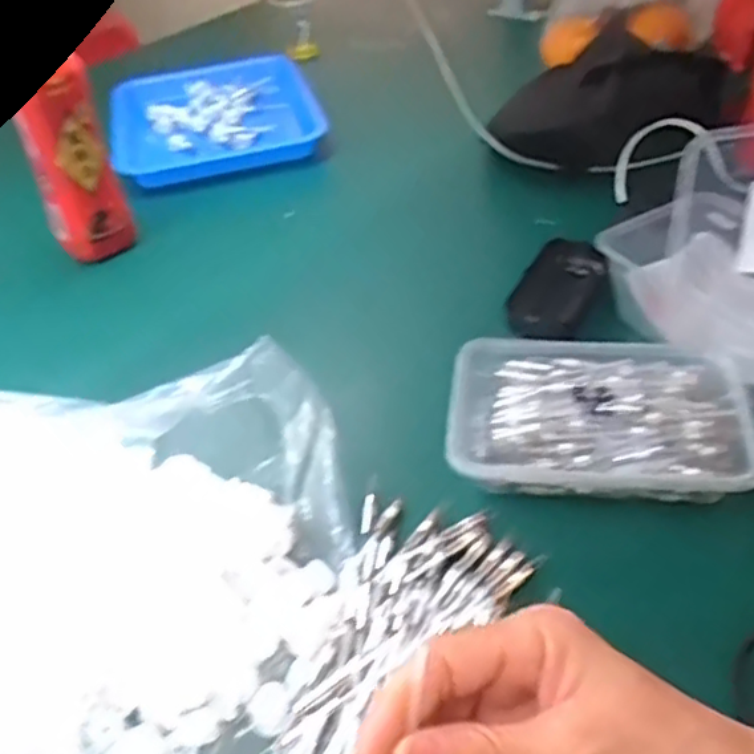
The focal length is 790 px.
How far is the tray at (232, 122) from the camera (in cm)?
95.5
